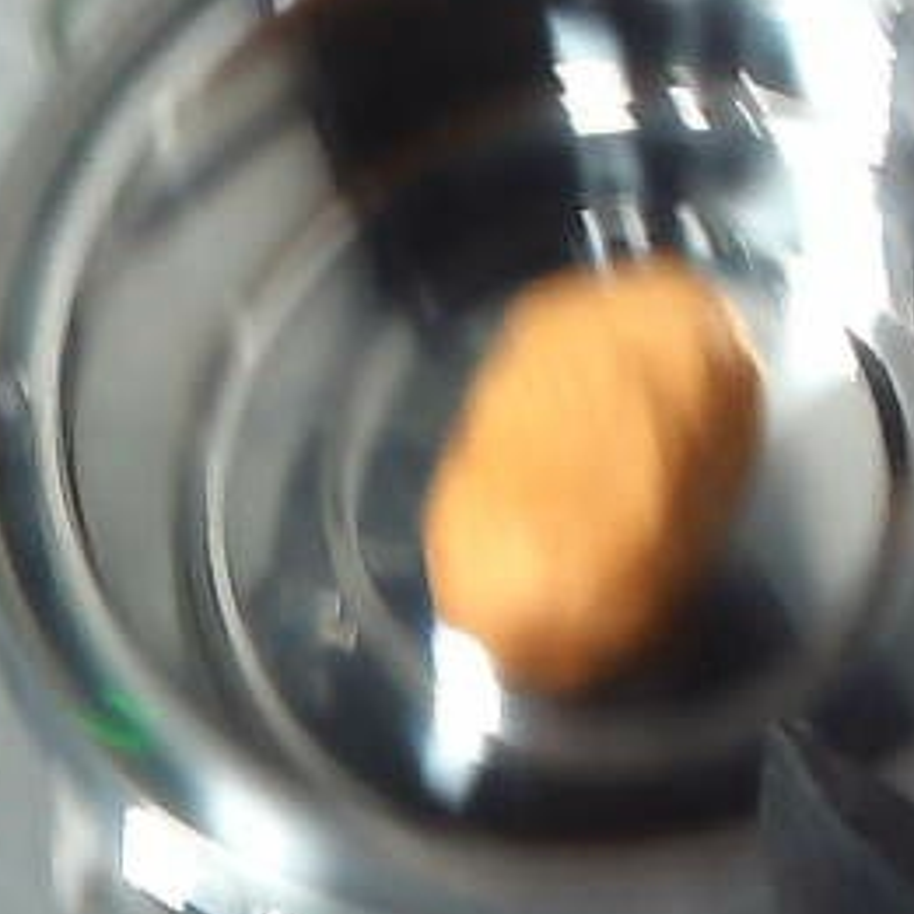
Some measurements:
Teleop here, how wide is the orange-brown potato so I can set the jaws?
5.7 centimeters

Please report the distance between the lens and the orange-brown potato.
30.6 centimeters

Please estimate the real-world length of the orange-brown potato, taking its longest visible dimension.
9.1 centimeters

